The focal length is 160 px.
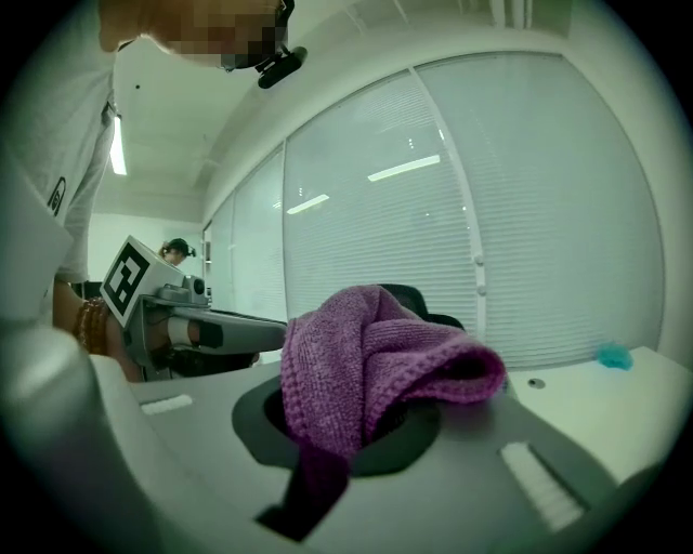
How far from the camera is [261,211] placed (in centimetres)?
139.7

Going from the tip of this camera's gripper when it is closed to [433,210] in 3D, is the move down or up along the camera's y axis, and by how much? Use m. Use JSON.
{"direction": "up", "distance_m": 0.311}

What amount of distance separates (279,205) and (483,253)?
1.342 metres

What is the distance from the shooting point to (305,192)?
3.418ft

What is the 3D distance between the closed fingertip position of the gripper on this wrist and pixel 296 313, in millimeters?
1071

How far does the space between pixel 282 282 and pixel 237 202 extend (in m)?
1.455

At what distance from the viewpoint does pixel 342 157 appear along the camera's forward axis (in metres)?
0.865

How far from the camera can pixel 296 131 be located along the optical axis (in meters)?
1.132

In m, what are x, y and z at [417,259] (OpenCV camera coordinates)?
(0.313, -0.056, 0.649)

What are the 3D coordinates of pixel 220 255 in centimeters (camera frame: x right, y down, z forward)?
(-190.5, -25.8, 218.7)

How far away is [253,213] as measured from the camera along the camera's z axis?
1489 millimetres

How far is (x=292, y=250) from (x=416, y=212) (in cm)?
82.4

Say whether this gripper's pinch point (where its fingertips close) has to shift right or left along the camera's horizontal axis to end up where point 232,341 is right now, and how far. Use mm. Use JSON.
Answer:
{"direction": "left", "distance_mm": 86}

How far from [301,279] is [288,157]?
104.1 centimetres

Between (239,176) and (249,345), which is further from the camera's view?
(239,176)

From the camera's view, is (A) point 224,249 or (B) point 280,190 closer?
(B) point 280,190

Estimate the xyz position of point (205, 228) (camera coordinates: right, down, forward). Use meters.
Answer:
(-3.189, -1.013, 3.057)

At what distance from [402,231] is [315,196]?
61.3 cm

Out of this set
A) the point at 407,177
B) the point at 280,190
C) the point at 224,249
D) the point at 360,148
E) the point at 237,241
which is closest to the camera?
the point at 407,177

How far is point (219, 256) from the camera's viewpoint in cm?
222.0

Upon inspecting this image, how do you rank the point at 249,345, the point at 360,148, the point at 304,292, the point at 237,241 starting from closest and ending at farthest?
the point at 249,345 < the point at 360,148 < the point at 304,292 < the point at 237,241

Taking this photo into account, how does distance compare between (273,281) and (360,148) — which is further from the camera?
(273,281)

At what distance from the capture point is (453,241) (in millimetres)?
564

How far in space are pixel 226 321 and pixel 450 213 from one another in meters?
0.745

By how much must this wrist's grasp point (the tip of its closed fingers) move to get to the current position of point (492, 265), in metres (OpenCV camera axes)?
(0.560, -0.078, 0.375)

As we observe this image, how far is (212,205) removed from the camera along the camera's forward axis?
251.1 centimetres

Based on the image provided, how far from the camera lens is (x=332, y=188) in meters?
0.908
